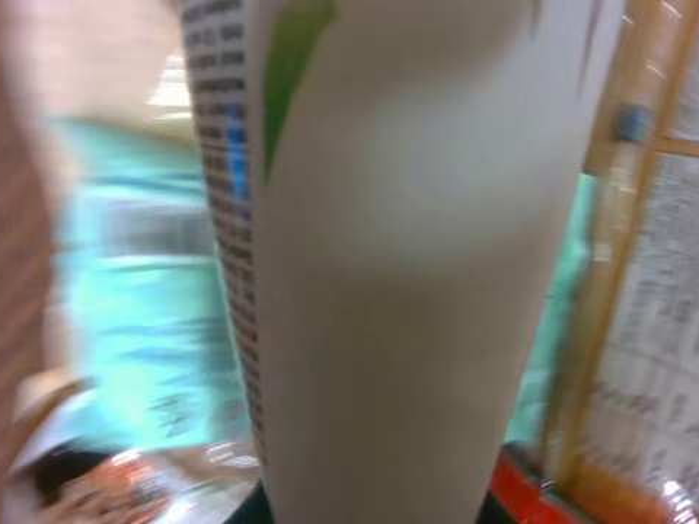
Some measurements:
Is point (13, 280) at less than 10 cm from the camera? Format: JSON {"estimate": false}
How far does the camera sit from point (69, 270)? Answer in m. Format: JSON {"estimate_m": 0.17}
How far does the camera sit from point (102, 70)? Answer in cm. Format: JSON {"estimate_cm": 15}
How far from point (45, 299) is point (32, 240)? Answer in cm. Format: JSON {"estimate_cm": 2}
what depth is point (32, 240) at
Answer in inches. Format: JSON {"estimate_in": 7}
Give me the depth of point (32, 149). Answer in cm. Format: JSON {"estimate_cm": 16}
